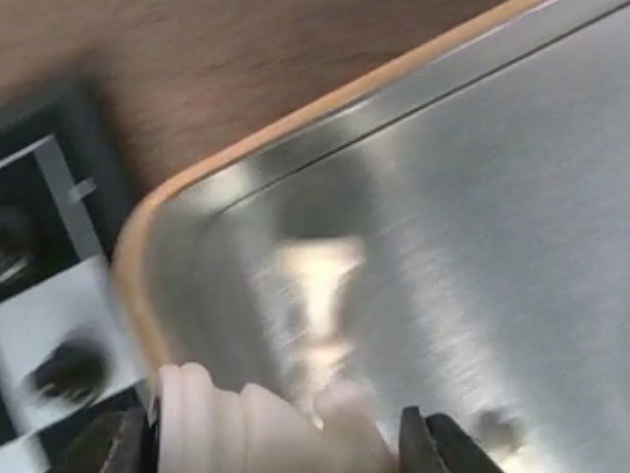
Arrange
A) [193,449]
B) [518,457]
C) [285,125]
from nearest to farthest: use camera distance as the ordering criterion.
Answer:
[193,449] < [285,125] < [518,457]

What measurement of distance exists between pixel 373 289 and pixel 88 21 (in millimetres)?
106

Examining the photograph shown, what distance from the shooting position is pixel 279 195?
19.9 cm

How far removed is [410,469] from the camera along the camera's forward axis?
97 mm

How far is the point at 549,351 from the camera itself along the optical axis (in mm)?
191

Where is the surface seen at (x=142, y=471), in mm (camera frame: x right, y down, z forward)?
(-20, 28, 95)

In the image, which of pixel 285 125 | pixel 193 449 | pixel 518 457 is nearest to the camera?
pixel 193 449

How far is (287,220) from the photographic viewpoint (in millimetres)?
199

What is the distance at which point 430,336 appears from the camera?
19.3 centimetres

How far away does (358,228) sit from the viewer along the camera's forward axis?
7.76 inches

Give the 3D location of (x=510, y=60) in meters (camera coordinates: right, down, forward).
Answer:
(0.047, -0.043, 0.195)

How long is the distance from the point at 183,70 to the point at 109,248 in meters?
0.053

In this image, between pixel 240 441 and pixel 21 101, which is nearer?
pixel 240 441

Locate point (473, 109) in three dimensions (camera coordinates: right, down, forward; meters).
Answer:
(0.039, -0.031, 0.196)

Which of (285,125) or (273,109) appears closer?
(285,125)

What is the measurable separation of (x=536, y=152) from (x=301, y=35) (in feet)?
0.217

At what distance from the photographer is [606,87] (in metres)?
0.194

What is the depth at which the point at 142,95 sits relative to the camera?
0.689ft

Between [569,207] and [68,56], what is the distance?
13.6 cm

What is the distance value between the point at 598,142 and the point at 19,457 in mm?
158

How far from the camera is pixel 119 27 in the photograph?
0.696ft

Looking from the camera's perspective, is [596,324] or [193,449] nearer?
[193,449]

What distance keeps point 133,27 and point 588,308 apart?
136 mm
